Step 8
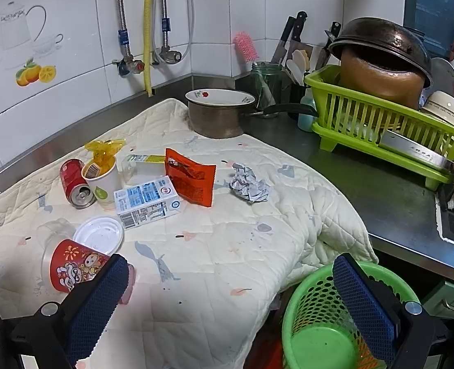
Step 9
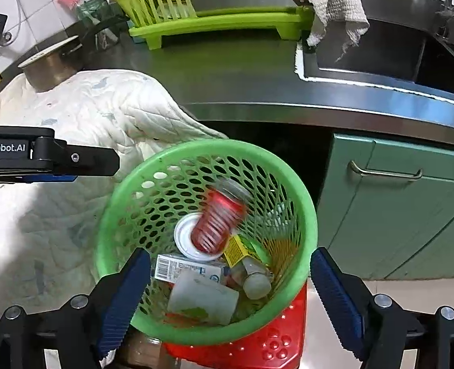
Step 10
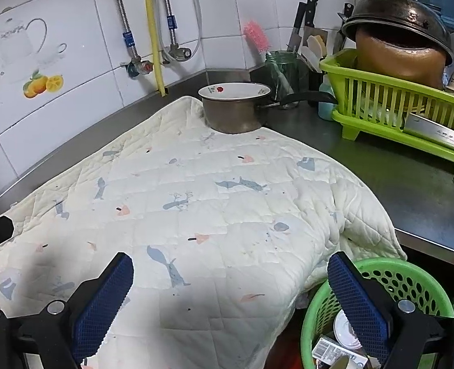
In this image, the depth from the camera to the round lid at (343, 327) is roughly 15.6 inches.
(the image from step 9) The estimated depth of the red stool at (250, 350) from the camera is 15.4 inches.
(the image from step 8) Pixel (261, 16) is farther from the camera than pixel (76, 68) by 10.5 inches.
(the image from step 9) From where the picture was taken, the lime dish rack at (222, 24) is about 16.3 inches away.
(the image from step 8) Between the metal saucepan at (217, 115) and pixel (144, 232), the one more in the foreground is pixel (144, 232).
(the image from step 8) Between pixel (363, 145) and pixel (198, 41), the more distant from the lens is pixel (198, 41).
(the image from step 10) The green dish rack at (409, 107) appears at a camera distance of 15.5 inches.
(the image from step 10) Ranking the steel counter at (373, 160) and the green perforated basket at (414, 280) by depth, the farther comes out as the steel counter.
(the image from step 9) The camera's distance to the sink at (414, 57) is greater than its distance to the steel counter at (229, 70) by 6.3 inches.
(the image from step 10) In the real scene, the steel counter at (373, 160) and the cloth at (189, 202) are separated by 15.4 inches, point to point.
